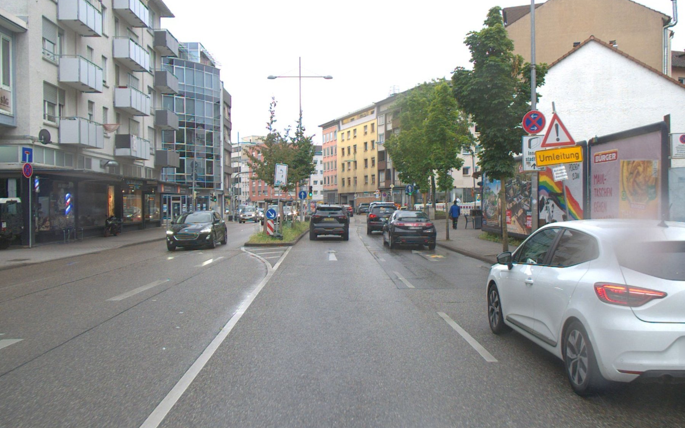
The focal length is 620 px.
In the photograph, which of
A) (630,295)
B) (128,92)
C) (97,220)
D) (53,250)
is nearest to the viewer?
(630,295)

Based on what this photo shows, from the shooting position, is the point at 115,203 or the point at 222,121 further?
the point at 222,121

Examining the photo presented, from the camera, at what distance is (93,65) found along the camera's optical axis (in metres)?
30.7

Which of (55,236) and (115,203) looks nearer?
(55,236)

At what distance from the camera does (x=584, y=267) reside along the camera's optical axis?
5446 mm

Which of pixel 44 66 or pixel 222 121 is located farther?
pixel 222 121

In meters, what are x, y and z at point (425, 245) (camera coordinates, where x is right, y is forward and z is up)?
(3.07, 22.88, -1.12)

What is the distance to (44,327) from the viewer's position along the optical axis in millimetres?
7852

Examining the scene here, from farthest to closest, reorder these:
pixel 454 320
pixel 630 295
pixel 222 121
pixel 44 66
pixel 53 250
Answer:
1. pixel 222 121
2. pixel 44 66
3. pixel 53 250
4. pixel 454 320
5. pixel 630 295

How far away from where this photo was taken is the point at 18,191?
2678cm

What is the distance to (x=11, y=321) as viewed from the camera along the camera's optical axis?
8341mm

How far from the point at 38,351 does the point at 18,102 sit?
2335 centimetres

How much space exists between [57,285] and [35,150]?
668 inches

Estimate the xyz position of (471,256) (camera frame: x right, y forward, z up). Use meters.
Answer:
(4.02, 19.13, -1.26)

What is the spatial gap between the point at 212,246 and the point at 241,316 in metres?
16.3

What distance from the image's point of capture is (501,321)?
25.1 feet

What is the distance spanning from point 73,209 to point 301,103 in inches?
725

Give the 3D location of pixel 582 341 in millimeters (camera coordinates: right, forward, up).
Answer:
(2067, 5325, -1049)

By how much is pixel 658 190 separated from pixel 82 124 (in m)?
25.3

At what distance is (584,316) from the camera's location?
17.1ft

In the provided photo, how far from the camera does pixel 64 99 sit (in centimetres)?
3019

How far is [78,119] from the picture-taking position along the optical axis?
29.4 metres

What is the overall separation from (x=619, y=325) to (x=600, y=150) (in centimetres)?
1244
